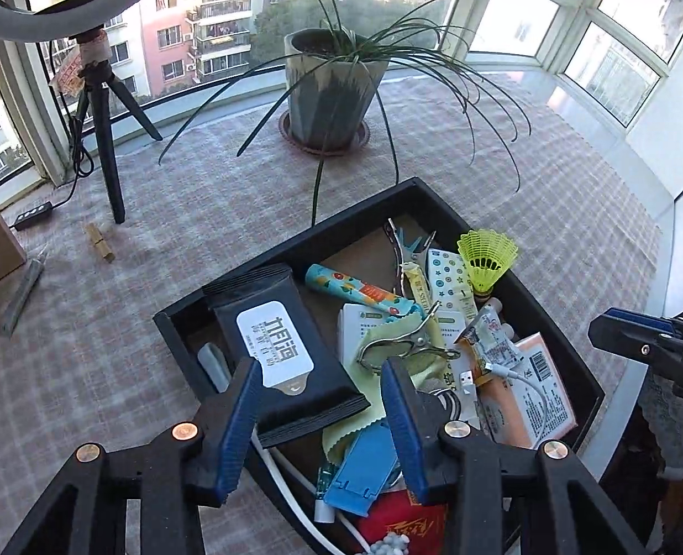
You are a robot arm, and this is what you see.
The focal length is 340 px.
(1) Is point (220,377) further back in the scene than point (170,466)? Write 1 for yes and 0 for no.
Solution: 1
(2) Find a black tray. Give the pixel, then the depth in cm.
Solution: (273,255), 29.6cm
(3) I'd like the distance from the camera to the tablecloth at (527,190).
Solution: About 50.0cm.
